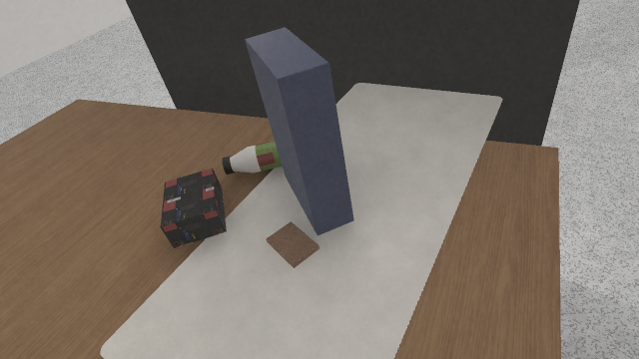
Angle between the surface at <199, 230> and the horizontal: 90 degrees
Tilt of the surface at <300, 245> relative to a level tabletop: 0 degrees
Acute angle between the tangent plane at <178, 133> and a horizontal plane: 0 degrees
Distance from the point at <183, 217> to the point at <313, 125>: 24.1 cm
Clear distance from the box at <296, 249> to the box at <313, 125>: 1.2 cm
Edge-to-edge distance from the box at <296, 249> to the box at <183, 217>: 7.1 cm
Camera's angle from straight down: 51 degrees
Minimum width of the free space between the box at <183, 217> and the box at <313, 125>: 10.8 cm
